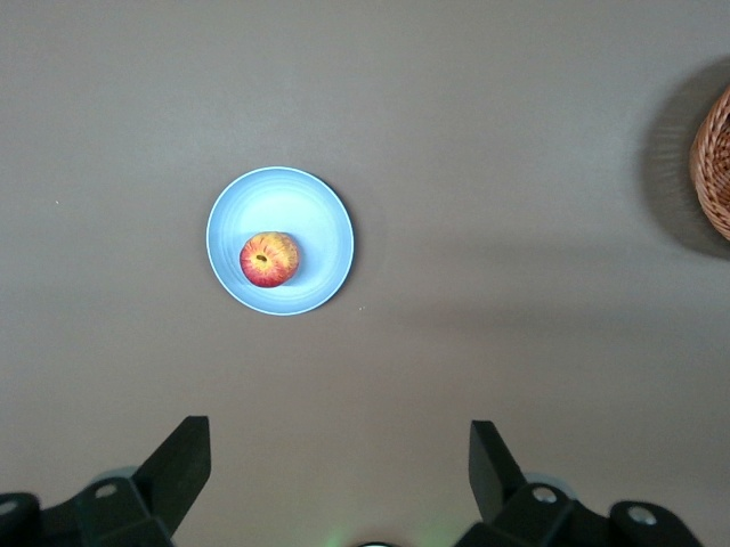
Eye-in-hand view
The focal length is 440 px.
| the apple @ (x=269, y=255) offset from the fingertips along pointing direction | 0.397 metres |
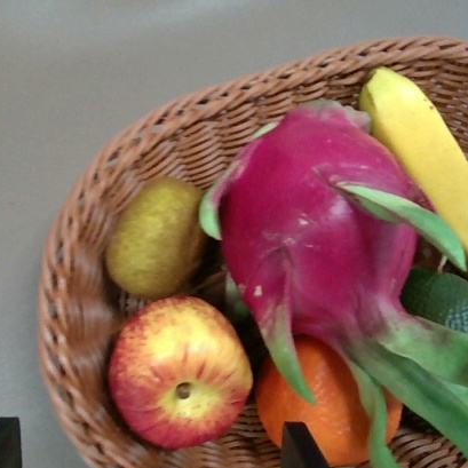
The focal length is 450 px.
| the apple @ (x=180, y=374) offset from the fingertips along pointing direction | 0.039 metres |
